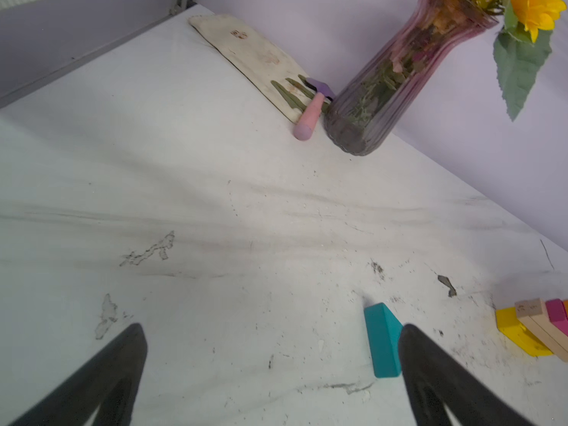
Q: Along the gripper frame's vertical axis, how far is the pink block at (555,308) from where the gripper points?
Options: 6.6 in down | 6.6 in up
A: 6.6 in down
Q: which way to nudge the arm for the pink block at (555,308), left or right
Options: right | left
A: right
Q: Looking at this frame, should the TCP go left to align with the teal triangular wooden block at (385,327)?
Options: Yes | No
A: No
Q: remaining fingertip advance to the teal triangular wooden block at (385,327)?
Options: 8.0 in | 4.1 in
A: 4.1 in
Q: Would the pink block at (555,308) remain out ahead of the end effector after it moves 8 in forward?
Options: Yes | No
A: No
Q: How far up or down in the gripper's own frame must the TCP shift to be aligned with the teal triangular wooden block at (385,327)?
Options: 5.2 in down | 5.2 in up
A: 5.2 in down
